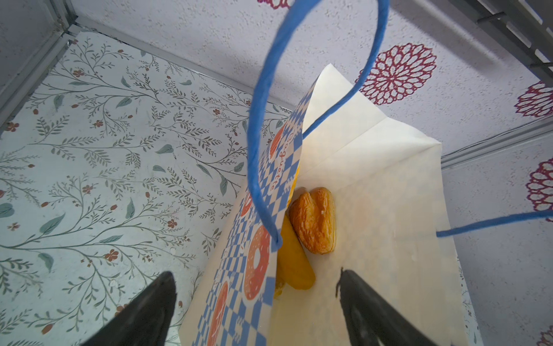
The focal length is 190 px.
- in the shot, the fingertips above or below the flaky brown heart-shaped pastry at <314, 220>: below
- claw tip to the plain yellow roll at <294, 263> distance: 23 cm
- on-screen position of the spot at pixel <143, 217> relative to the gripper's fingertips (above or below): above
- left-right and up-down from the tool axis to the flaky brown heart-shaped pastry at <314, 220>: 9 cm right and 12 cm down
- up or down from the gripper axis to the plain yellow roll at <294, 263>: down
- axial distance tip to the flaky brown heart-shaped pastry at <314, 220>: 19 cm
